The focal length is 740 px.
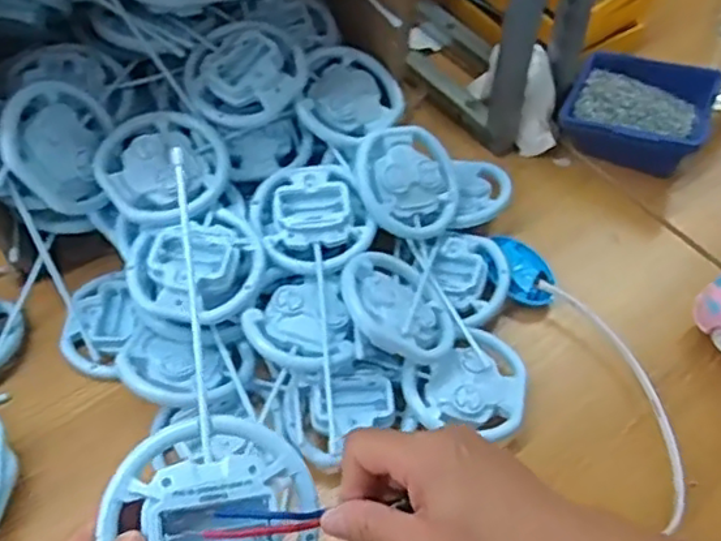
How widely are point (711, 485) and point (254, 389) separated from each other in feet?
1.18

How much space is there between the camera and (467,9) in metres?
0.81

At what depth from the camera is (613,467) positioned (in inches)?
23.25

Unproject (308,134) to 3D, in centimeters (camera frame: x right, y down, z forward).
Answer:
(-4.3, -11.9, 65.6)

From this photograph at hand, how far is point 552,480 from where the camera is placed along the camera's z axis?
1.998ft

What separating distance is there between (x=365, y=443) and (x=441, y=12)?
609mm

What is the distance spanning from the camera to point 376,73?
26.50 inches

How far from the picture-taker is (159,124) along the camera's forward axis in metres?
0.62

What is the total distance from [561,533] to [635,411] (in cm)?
31.4

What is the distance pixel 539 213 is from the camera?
0.70m

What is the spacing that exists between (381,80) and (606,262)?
0.869ft

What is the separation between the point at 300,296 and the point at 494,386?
0.551 feet

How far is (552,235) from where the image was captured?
68.7 centimetres

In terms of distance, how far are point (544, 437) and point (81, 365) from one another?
1.279 ft

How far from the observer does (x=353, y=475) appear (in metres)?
0.36

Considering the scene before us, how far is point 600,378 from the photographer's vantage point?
2.020ft

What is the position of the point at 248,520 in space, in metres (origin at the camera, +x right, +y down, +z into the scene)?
(-0.052, 0.120, 0.360)

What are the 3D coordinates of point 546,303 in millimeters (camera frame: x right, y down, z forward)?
(165, 28, 636)
